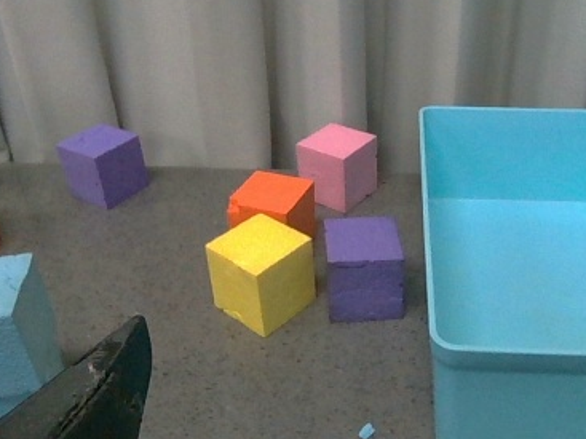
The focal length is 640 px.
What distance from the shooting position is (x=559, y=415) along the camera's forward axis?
355 mm

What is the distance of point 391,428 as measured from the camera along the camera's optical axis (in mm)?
414

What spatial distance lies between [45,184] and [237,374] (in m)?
0.376

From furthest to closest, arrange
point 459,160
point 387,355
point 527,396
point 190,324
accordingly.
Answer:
1. point 459,160
2. point 190,324
3. point 387,355
4. point 527,396

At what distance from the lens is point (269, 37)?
0.680m

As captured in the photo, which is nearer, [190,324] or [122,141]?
[190,324]

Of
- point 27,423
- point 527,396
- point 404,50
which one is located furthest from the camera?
point 404,50

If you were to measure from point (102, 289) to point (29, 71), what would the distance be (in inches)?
11.02

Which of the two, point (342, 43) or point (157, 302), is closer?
point (157, 302)

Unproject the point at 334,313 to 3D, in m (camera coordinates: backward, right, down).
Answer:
(-0.496, 0.033, 0.073)

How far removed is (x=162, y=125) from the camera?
0.737 m

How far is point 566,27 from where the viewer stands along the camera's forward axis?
0.623 m

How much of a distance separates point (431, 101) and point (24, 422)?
25.72 inches

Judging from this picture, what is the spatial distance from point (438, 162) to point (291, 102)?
184 millimetres

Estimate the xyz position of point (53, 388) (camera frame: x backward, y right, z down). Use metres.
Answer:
(-0.084, -0.030, 0.021)

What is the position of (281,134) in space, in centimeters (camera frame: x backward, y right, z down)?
(-74.1, -1.2, -9.9)

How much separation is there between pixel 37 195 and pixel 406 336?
0.435 meters

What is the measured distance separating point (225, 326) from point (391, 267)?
14.0cm

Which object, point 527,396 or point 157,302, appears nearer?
point 527,396

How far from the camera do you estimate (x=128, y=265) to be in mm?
586

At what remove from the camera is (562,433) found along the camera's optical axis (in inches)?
14.36

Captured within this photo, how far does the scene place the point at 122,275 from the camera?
57.5 cm

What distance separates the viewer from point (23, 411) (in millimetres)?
80
